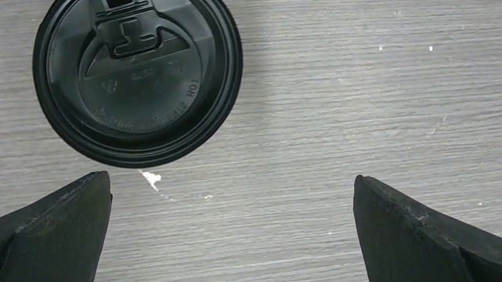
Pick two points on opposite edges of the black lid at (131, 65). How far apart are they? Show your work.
True size ≈ 9.3 cm
Opposite edges: (33, 65), (241, 65)
Size in the image = 241 - 33 = 208 px
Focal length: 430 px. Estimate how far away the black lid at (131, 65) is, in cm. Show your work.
Depth = focal length · true size / size in the image = 430 · 9.3 / 208 = 19.2 cm
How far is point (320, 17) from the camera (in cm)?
26.3
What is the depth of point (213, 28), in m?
0.201
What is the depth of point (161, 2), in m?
0.193
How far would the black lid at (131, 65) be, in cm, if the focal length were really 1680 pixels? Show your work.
Depth = focal length · true size / size in the image = 1680 · 9.3 / 208 = 75.1 cm
